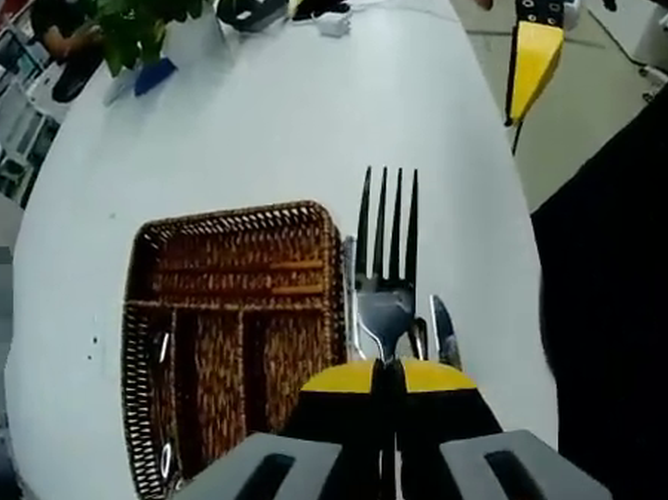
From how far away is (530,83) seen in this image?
0.314ft

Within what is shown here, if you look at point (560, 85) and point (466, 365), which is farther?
point (560, 85)

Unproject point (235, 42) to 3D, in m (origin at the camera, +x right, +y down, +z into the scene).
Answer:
(-0.224, -0.426, 0.531)

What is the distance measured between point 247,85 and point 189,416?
48.3 cm

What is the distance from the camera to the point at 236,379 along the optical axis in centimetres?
29.5

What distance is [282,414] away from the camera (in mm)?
275

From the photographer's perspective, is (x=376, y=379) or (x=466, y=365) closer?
(x=376, y=379)

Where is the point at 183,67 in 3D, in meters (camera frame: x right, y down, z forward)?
(-0.346, -0.385, 0.544)

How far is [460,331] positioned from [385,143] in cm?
23.1

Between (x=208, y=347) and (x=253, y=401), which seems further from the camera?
(x=208, y=347)

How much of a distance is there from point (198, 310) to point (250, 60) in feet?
1.476

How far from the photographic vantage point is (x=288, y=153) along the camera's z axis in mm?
383

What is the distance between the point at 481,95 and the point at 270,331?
394mm

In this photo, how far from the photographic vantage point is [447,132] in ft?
1.130

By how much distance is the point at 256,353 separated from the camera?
11.45 inches

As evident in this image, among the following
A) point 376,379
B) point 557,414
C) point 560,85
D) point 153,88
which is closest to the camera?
point 376,379

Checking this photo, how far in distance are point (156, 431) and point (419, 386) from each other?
369 millimetres

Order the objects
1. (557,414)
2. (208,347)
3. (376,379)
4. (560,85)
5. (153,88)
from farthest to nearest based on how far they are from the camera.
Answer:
(560,85) → (153,88) → (208,347) → (557,414) → (376,379)

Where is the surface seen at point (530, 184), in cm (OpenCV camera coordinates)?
(78.0, -25.4, 105.3)

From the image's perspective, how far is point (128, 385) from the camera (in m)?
0.282

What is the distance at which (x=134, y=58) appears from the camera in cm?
41.6

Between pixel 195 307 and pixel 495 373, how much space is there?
29.3 cm

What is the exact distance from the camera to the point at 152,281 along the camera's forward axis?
352mm
